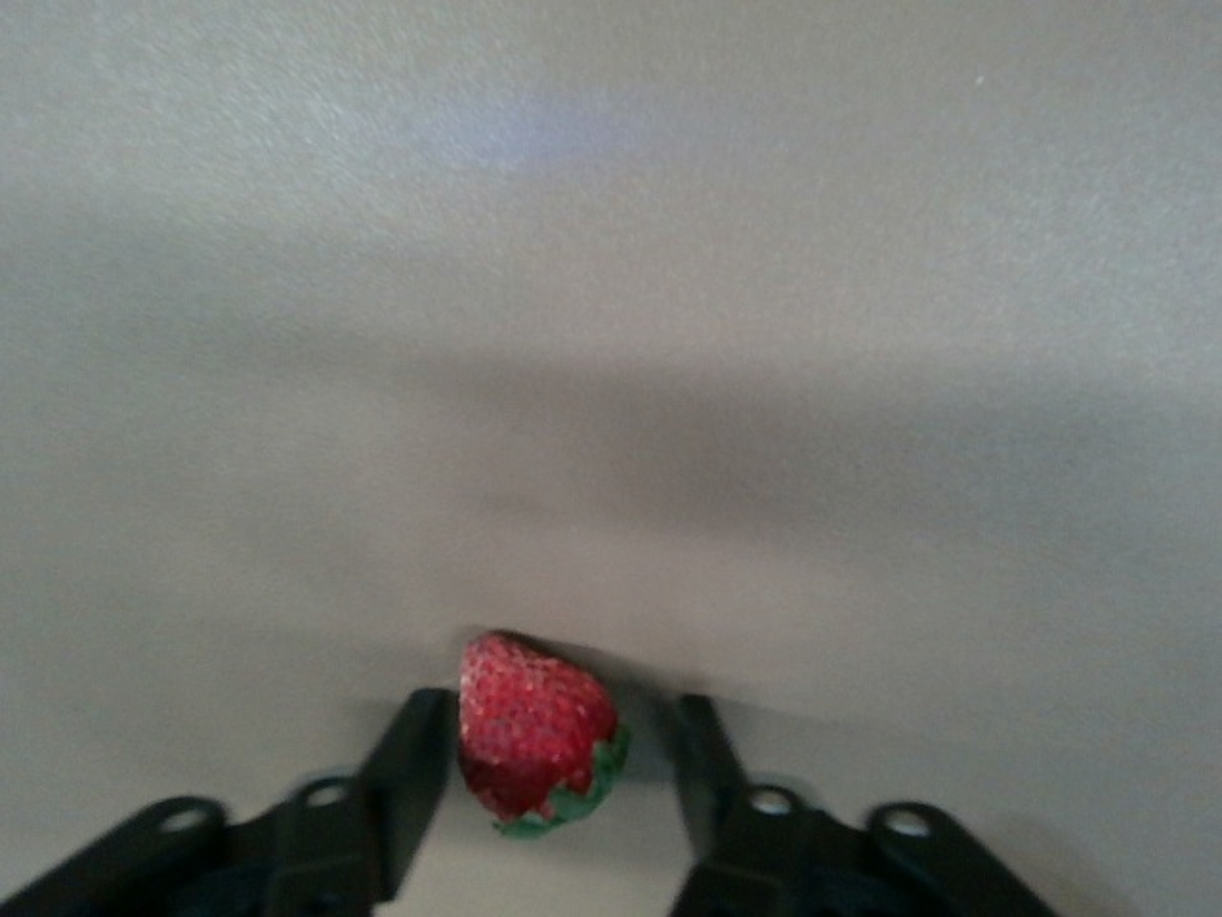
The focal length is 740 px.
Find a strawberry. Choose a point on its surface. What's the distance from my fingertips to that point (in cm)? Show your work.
Where the fingertips would meet: pixel (567, 730), depth ≈ 16.4 cm
Strawberry: pixel (541, 730), depth ≈ 13.5 cm
Ahead = object depth − fingertip depth = 13.5 − 16.4 = -2.9 cm
Right of the fingertips ≈ -0.3 cm
Down from the fingertips ≈ -1.1 cm
Total distance = √(ahead² + right² + down²) = √((-2.9)² + (-0.3)² + (-1.1)²) = 3.1 cm
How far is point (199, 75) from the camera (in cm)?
12.4
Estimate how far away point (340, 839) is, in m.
0.102
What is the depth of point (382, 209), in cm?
12.8
